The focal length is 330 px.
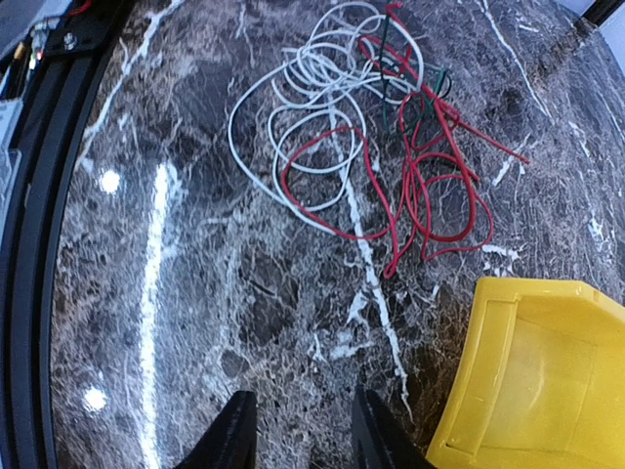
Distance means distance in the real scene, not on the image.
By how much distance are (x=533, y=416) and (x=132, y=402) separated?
28.8cm

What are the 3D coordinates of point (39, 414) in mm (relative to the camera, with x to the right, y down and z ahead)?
(-182, 123, 157)

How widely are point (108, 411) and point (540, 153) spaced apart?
1.313ft

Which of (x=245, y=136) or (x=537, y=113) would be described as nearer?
(x=245, y=136)

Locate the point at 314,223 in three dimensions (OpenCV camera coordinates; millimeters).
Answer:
(7, -8, 211)

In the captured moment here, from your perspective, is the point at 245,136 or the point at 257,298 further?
the point at 245,136

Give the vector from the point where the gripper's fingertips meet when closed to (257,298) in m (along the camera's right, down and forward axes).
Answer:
(-0.028, -0.014, 0.102)

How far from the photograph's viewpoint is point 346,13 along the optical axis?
0.861 ft

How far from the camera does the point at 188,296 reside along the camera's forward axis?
0.627 ft

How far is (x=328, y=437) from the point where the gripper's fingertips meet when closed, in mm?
114

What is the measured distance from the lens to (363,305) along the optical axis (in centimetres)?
20.2

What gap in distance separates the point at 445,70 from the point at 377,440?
295mm

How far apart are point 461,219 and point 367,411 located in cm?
18.2

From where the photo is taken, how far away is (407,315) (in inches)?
8.02

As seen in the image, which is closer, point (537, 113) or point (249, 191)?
point (249, 191)

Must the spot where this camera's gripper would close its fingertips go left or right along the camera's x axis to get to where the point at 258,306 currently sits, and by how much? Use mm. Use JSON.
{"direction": "left", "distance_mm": 27}

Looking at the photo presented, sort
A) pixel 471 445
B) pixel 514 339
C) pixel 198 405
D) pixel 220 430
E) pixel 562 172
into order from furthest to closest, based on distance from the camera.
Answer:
1. pixel 562 172
2. pixel 514 339
3. pixel 198 405
4. pixel 471 445
5. pixel 220 430

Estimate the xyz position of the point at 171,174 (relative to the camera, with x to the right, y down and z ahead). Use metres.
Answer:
(-0.087, -0.040, 0.207)

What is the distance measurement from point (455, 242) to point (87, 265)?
0.250m

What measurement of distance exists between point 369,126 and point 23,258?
270 millimetres

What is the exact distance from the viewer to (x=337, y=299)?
201 mm

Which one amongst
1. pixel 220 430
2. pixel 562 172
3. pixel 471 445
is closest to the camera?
pixel 220 430

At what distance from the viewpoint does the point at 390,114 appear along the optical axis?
9.36 inches

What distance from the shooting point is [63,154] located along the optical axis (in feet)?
0.661

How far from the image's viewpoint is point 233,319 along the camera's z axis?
0.628 ft

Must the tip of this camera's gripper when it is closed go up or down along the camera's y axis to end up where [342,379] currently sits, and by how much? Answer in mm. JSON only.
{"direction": "down", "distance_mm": 35}

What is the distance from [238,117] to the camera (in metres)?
0.223
